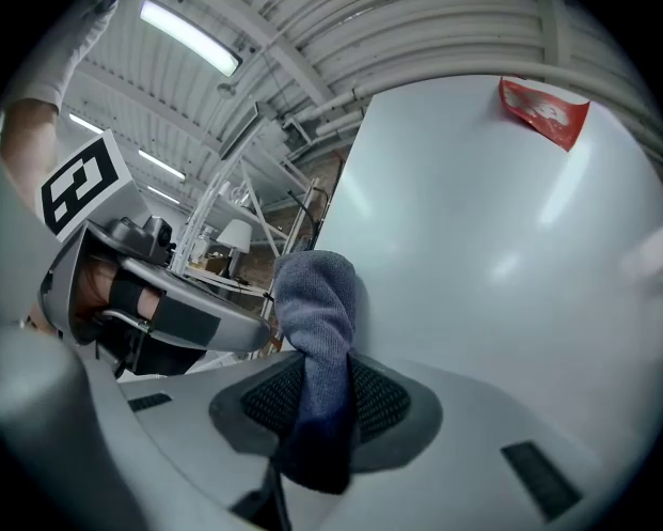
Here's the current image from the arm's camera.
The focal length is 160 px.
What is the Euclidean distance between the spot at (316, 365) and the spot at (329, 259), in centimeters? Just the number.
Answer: 6.9
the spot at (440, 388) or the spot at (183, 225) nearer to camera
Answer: spot at (440, 388)
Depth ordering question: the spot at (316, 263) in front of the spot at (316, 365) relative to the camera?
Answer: No.
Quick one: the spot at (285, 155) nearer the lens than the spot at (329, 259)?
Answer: No.
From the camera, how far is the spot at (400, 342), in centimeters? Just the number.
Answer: 9.8
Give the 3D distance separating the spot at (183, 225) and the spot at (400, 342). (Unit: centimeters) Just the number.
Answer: 773.3
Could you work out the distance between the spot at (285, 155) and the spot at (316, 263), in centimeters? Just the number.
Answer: 210.4
